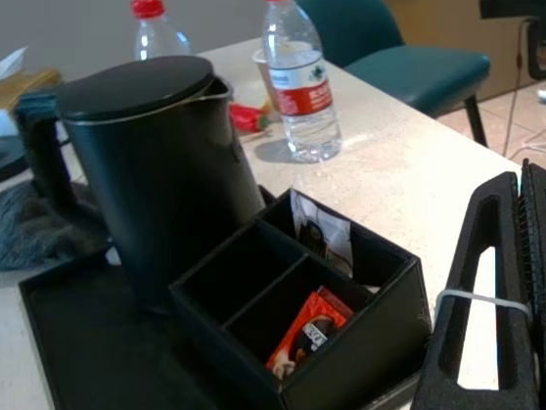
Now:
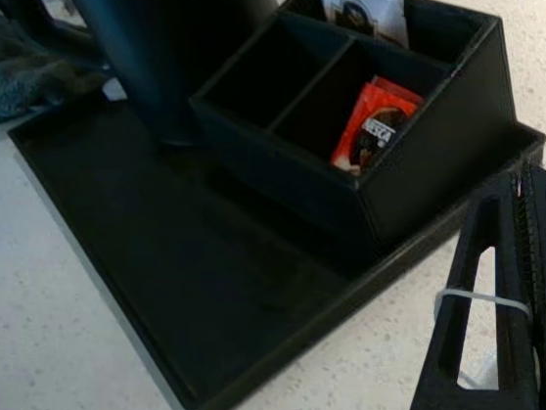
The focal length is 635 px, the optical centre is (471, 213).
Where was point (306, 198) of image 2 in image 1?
[247, 385]
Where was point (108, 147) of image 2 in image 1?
[99, 306]
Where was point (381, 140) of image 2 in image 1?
[314, 344]
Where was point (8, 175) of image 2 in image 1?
[10, 321]
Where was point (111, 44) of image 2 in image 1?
[115, 231]
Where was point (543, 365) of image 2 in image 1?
on the gripper
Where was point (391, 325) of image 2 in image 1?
out of view
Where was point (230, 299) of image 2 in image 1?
out of view
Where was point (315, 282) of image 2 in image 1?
out of view
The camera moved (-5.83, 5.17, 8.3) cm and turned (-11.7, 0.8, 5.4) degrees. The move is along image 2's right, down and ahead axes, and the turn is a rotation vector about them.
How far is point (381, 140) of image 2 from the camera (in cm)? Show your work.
Same point in image 1: (314, 344)
Lens distortion: small
Corrected for the turn = (314, 344) rotated by (11.7, -0.8, -5.4) degrees = (315, 227)
Disparity in y = 227 - 140 = 87 px
Pixels from centre = 227 - 213 = 14 px
Depth = (focal length · move down - pixels from centre · move ahead) / disparity = (635 · 5.17 - 14 · 8.3) / 87 = (3282.95 - 116.2) / 87 = 3166.75 / 87 = 36.4 cm
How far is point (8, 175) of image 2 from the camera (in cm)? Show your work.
Same point in image 1: (10, 321)
Lens distortion: too large to triangulate
Depth by eye ≈ 49.7 cm
